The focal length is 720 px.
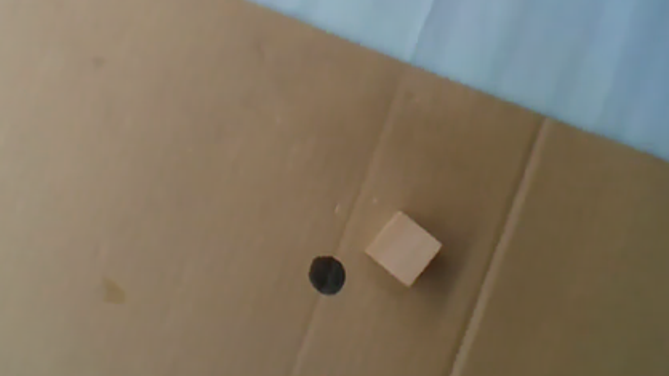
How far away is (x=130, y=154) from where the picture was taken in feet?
1.361

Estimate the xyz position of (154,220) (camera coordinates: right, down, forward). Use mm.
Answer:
(-104, 18, 414)

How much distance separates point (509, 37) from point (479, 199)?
0.098 m

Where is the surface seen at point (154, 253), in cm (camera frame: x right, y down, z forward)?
(-10.3, 3.8, 41.4)

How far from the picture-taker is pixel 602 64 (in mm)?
433

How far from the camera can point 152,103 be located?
41.6cm

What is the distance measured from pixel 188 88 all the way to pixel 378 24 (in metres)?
0.118

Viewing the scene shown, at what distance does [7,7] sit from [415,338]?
302mm

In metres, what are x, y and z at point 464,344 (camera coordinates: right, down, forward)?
(0.075, 0.091, 0.418)

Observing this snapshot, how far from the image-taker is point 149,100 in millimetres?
416

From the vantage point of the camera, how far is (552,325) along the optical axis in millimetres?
420

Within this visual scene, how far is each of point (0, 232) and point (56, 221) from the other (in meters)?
0.032

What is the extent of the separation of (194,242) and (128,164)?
59mm

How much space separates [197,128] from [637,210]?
260 millimetres

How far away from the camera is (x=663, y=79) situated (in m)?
0.434

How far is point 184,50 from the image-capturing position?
418mm

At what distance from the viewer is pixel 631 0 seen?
435mm

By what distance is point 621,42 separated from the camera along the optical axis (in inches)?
17.09
